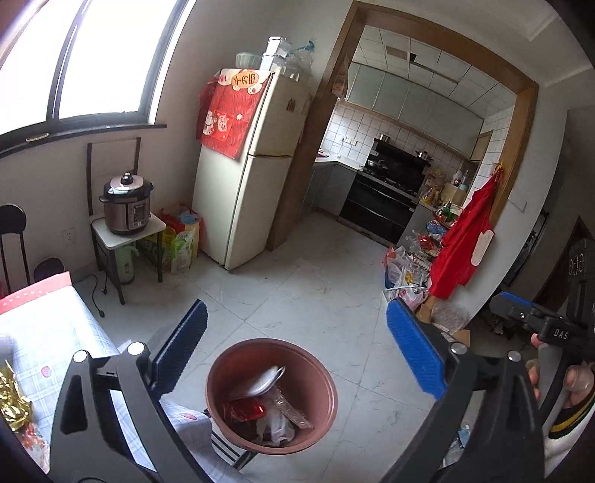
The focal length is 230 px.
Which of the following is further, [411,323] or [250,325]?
[250,325]

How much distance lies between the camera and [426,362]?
7.0 cm

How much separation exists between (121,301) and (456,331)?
243.5 centimetres

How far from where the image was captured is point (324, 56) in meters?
1.27

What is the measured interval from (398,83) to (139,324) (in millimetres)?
3727

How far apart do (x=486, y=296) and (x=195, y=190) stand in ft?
7.87

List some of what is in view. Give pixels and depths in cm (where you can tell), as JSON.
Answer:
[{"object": "cloth-covered table", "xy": [56, 334]}, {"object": "brown round bin", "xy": [271, 394], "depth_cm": 39.5}, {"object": "red wrapper", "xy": [247, 409], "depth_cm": 37.9}]

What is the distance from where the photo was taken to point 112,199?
787mm

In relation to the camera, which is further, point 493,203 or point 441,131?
point 441,131

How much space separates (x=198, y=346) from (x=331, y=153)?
3255mm

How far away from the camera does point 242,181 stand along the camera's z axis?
1298 millimetres

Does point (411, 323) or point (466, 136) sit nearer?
point (411, 323)

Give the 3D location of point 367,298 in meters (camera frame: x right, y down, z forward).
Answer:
(0.607, 0.522, 1.880)

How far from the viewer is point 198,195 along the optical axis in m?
1.51

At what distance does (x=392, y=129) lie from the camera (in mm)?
2926

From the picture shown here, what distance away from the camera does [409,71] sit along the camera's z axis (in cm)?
203.2

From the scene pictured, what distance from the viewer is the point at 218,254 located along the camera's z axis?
1.59 metres

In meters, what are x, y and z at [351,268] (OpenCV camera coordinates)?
(0.530, 0.299, 2.233)
